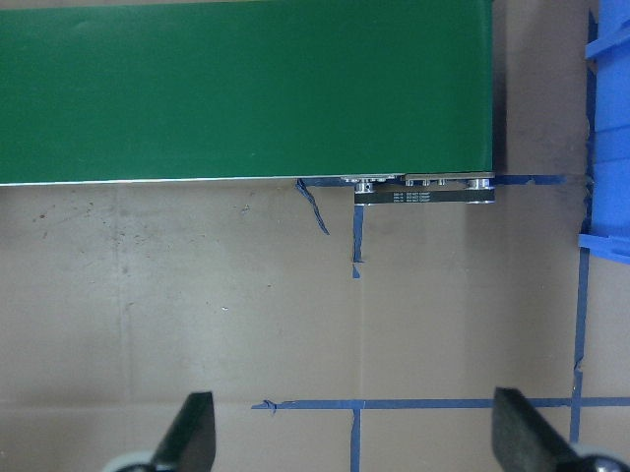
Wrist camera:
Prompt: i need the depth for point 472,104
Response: 39.8 centimetres

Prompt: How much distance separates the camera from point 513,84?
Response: 46.1 centimetres

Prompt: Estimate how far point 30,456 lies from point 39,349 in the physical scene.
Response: 12.2 centimetres

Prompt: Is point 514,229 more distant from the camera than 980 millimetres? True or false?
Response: False

